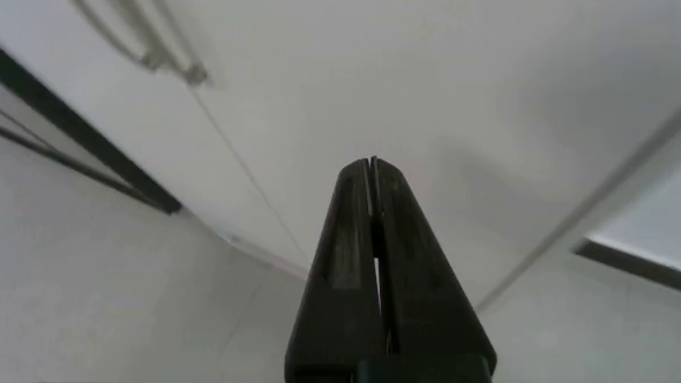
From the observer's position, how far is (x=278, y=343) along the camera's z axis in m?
0.83

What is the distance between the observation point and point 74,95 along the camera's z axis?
0.52m

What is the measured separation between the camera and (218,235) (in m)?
0.92

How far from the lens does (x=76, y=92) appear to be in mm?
503

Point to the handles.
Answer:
(150,60)

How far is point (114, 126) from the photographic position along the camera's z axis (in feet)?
1.84

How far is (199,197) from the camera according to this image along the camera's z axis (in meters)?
0.73
